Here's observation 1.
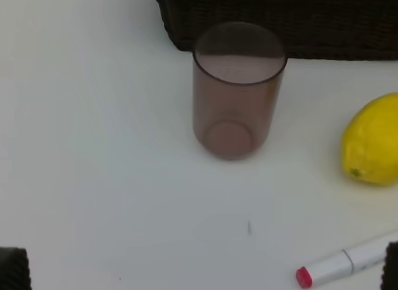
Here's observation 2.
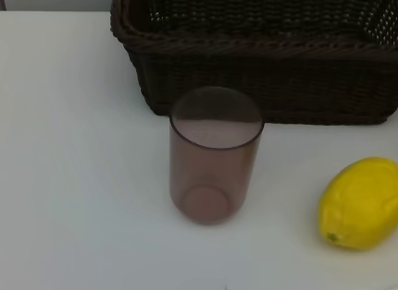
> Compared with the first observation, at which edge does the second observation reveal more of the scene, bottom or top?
top
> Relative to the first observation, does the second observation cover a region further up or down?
up
